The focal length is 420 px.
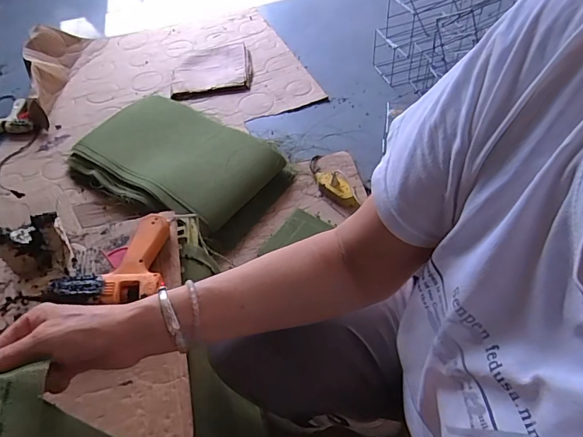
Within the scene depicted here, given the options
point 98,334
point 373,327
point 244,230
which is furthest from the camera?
point 244,230

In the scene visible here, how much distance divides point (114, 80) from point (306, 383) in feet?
4.82

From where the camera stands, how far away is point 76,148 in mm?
1250

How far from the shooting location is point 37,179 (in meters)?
1.26

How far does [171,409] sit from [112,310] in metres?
0.24

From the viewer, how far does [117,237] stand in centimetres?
68.9

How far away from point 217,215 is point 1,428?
31.13 inches

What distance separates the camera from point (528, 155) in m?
0.24

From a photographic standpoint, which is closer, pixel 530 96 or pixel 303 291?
pixel 530 96

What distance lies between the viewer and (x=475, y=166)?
27.1cm

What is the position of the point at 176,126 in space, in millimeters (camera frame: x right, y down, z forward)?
(-339, -272, 1237)

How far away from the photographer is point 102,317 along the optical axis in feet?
1.11

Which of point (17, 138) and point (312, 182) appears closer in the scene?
point (312, 182)

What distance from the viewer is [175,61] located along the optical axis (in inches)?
62.52

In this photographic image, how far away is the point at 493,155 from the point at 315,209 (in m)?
0.85

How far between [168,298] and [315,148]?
3.140 ft

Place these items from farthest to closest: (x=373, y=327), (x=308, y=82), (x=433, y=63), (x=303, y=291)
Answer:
1. (x=308, y=82)
2. (x=433, y=63)
3. (x=373, y=327)
4. (x=303, y=291)

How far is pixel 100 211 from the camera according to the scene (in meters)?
1.16

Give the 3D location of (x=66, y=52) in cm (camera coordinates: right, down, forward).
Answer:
(-87.1, -64.1, 162.1)

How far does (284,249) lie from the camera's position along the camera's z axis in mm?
414

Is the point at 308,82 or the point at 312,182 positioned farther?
the point at 308,82

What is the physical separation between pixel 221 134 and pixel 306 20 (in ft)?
2.88

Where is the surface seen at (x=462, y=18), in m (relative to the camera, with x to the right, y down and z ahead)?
(0.505, -0.591, 1.240)
